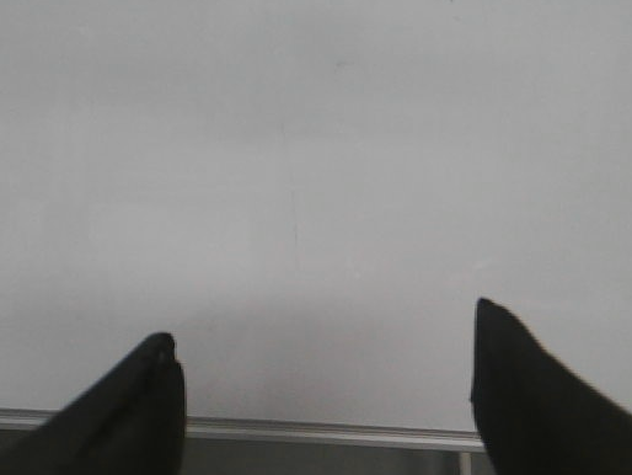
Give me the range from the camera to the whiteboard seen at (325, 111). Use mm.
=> 289 mm.
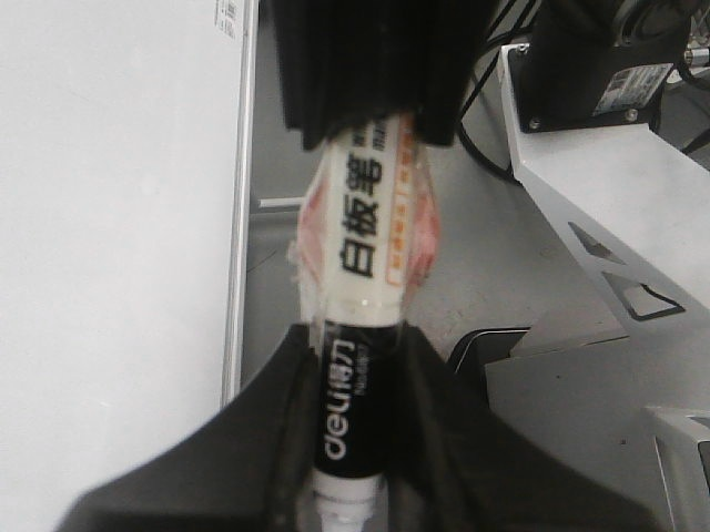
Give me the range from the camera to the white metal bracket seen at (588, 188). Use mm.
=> 419 mm.
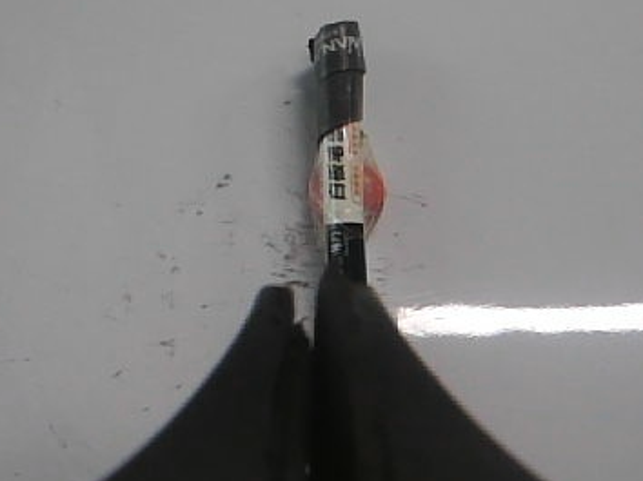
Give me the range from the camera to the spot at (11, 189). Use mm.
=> 354 mm.
